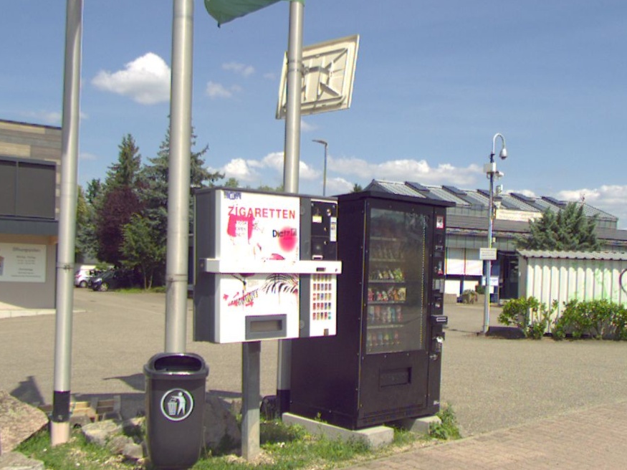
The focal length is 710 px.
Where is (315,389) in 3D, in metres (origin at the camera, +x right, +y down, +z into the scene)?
(0.02, 1.31, 6.20)

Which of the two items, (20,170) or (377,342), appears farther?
(20,170)

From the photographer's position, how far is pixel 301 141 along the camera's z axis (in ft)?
21.8

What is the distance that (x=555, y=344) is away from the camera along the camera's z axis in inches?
621

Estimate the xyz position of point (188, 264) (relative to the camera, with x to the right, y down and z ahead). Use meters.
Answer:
(-0.85, 0.19, 4.76)

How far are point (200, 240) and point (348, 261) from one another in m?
1.42

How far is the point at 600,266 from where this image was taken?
18326 millimetres

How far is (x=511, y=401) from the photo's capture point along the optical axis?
7656 mm

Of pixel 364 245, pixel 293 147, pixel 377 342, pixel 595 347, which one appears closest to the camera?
pixel 364 245

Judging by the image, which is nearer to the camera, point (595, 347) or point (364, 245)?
point (364, 245)

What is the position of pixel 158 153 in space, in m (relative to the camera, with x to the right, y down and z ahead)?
(-11.18, -5.57, 51.06)

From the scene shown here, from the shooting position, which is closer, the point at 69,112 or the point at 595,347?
the point at 69,112

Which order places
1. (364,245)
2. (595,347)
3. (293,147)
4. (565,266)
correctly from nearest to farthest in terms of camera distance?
(364,245) < (293,147) < (595,347) < (565,266)

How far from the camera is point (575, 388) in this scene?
8.69 metres

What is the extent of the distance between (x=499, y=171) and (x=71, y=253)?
631 inches

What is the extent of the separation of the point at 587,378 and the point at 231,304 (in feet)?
21.5

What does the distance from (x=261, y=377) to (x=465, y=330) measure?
1545cm

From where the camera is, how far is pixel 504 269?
37303mm

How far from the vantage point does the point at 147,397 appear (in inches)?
333

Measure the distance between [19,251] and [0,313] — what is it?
2.83 m

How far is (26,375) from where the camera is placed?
10606mm

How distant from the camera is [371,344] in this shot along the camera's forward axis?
5961 millimetres

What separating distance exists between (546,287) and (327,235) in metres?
14.5
